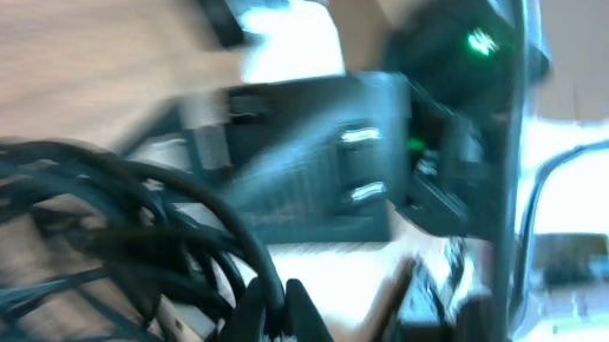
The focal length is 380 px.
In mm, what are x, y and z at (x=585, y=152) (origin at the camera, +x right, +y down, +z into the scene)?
(158, -10, 224)

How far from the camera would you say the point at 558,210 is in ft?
0.773

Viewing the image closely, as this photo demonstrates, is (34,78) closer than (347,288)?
Yes

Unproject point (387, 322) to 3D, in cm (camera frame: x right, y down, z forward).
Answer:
(10.5, 19.4, 50.2)

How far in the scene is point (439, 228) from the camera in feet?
0.821

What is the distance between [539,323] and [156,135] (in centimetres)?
34.9

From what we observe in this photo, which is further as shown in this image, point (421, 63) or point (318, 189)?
point (421, 63)

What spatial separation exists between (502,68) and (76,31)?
1.084ft

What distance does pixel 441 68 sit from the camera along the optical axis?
20.0 centimetres

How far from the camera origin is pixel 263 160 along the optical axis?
122 millimetres

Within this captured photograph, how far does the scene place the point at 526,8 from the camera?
0.174 meters

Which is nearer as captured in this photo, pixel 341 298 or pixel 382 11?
pixel 341 298

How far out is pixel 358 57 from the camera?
2.174 ft

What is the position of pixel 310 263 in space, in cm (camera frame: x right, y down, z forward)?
(0.6, 10.4, 43.7)

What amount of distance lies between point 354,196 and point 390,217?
0.059 feet

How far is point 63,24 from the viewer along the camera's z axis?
1.021 feet

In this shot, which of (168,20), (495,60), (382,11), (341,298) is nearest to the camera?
(495,60)

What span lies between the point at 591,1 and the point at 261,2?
71.8cm

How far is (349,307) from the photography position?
461 mm

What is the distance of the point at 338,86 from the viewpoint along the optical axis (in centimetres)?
13.3

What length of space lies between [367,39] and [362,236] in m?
0.634

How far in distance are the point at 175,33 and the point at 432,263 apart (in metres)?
0.504

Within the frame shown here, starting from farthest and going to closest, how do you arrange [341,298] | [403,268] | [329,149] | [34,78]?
[403,268] → [341,298] → [34,78] → [329,149]
